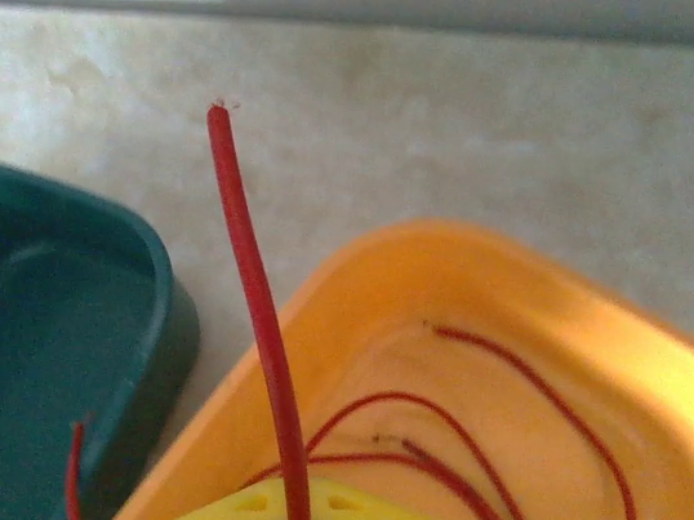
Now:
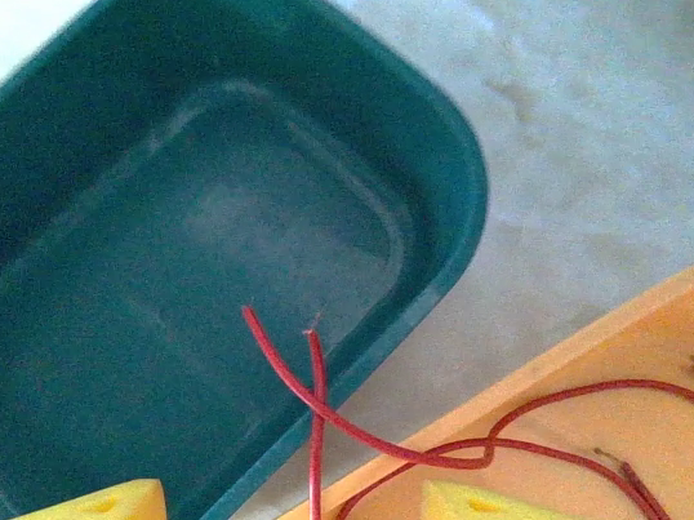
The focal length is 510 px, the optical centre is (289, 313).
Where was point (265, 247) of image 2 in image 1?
[80, 365]
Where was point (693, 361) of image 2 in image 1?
[430, 326]
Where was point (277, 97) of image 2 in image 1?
[61, 246]
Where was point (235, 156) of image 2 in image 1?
[42, 303]
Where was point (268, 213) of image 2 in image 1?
[77, 337]
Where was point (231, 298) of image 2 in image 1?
[63, 417]
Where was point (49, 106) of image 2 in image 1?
out of view
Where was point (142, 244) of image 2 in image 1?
out of view
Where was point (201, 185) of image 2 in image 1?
[22, 335]
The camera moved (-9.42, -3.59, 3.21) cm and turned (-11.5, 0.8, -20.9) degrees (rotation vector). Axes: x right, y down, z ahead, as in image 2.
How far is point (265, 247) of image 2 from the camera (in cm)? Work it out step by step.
In image 1: (80, 365)
Lens distortion: small
Corrected for the turn = (80, 365) rotated by (11.5, -0.8, 20.9) degrees = (82, 183)
Disparity in x = 82 − 265 = -183 px
Pixels from centre = 82 − 289 = -207 px
Depth = (focal length × move right − pixels from centre × move ahead) ÷ disparity = (510 × (-9.42) − (-207) × 3.21) ÷ (-183) = (-4804.2 − (-664.47)) ÷ (-183) = -4139.73 ÷ (-183) = 22.6 cm
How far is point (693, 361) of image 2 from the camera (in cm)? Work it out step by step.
In image 1: (430, 326)
Lens distortion: small
Corrected for the turn = (430, 326) rotated by (11.5, -0.8, 20.9) degrees = (428, 274)
Disparity in x = 428 − 693 = -265 px
Pixels from centre = 428 − 289 = 139 px
Depth = (focal length × move right − pixels from centre × move ahead) ÷ disparity = (510 × (-9.42) − 139 × 3.21) ÷ (-265) = (-4804.2 − 446.19) ÷ (-265) = -5250.39 ÷ (-265) = 19.8 cm
